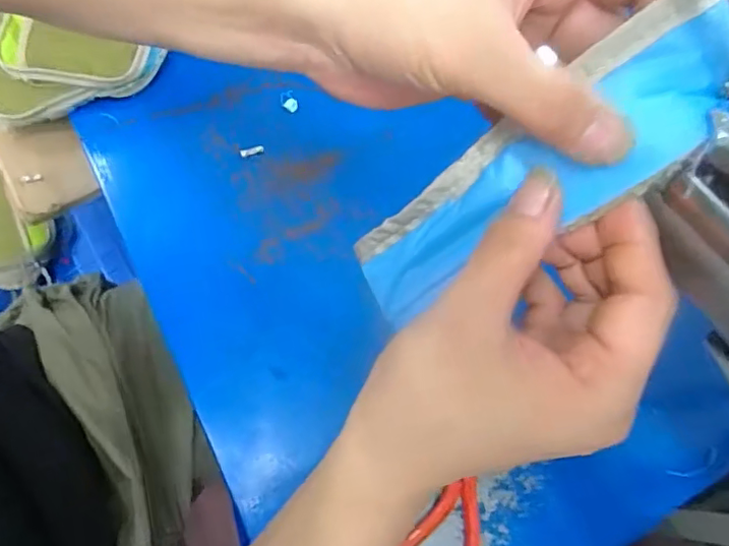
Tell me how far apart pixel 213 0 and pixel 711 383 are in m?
0.42

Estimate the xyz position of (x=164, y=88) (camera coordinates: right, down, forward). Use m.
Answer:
(-0.192, -0.176, 0.531)

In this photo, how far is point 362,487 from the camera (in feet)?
0.73

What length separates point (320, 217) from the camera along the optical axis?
0.48 metres

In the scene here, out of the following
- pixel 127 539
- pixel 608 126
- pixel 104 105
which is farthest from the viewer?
pixel 104 105

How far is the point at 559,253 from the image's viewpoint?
0.774 feet

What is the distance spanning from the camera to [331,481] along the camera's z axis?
0.23 metres

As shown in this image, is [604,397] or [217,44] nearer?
[604,397]

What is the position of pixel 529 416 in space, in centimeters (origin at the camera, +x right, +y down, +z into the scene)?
(5.6, 4.9, 19.8)

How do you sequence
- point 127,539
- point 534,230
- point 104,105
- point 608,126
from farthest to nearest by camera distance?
1. point 104,105
2. point 127,539
3. point 534,230
4. point 608,126

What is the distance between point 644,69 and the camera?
19.7 cm

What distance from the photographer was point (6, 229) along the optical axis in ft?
2.68

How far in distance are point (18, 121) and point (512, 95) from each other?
50.8 centimetres

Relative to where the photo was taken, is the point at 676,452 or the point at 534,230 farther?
the point at 676,452

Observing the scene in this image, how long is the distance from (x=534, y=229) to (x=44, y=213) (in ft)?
1.55

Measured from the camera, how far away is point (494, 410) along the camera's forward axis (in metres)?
0.20

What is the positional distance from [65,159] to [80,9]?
0.34m

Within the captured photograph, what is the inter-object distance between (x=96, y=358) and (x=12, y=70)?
0.28 metres

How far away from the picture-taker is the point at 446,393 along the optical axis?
0.668 ft

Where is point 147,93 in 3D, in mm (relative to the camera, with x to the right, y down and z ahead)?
(-207, -172, 529)

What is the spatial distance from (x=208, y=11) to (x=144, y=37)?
0.05 metres

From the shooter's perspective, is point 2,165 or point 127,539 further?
point 2,165

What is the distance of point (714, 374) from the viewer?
42.0cm
